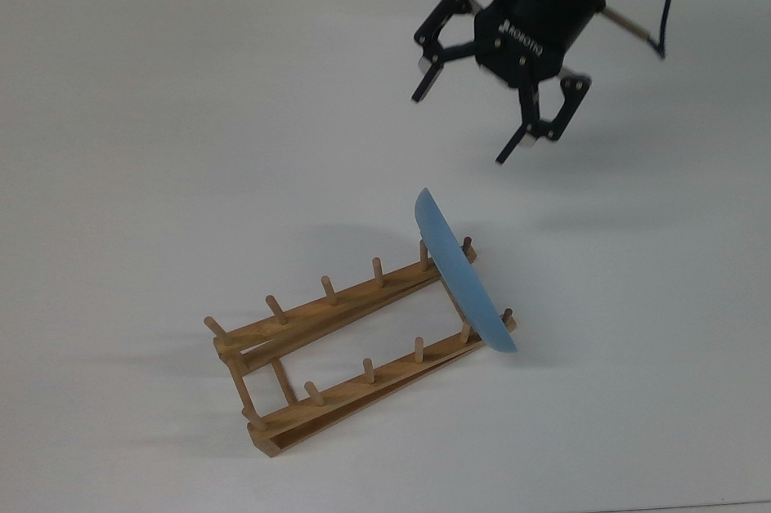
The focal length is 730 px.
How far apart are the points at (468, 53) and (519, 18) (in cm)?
5.8
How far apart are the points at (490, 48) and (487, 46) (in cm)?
0.2
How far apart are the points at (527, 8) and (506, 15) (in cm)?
3.3
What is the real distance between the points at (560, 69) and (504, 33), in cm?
5.5
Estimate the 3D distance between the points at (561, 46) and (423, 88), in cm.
12.4
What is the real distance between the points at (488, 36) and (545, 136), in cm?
9.6
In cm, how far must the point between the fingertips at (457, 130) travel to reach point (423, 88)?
4.8
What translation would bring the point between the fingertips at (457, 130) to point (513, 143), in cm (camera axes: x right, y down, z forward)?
4.8, 1.4, -2.0
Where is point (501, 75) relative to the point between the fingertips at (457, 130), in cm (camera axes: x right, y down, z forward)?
3.7, -4.2, -3.6
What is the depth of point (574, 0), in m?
0.559
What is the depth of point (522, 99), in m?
0.608
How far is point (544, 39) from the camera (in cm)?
57.7
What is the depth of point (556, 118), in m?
0.611
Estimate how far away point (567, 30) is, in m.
0.575
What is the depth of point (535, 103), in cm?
62.1
